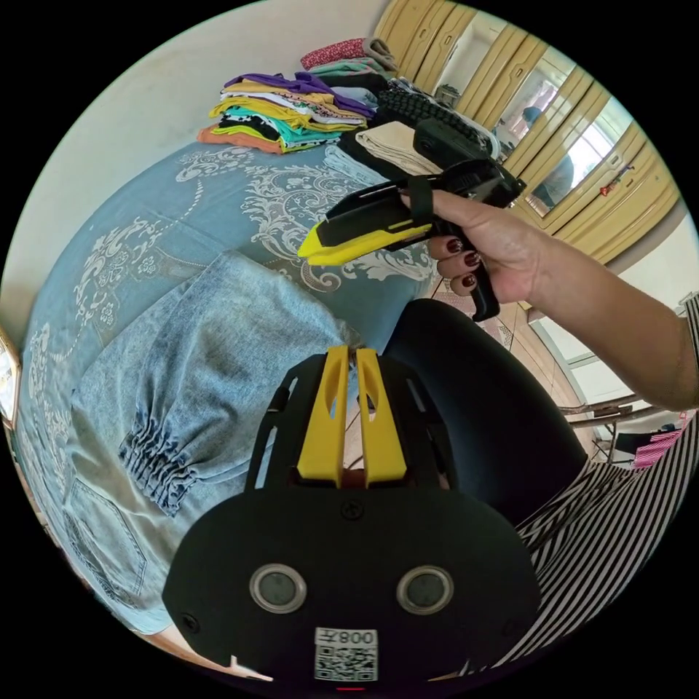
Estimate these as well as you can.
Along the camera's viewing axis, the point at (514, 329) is 47.3 inches out.
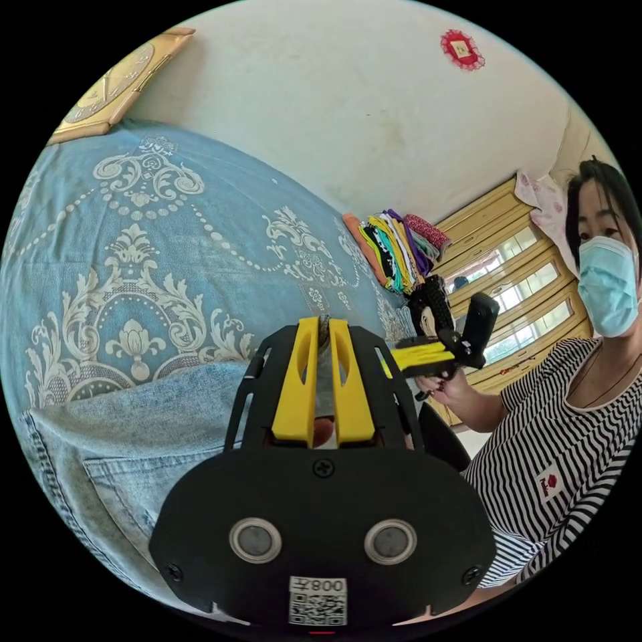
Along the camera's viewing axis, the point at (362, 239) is 33.4 inches out.
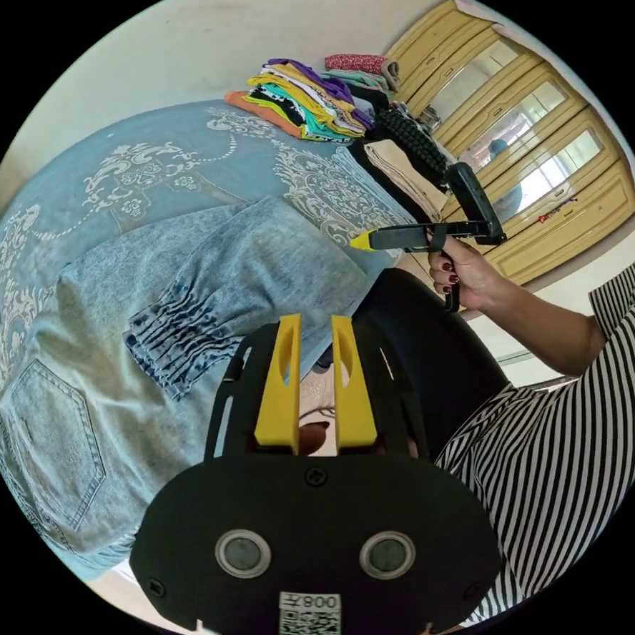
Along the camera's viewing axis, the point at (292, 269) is 11.6 inches out.
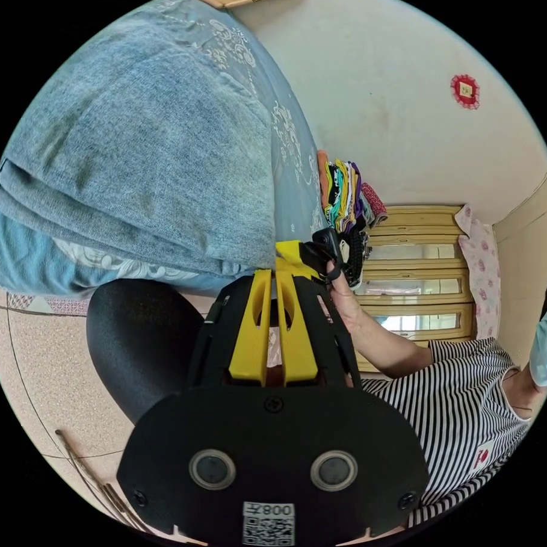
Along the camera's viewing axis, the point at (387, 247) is 61.9 inches out.
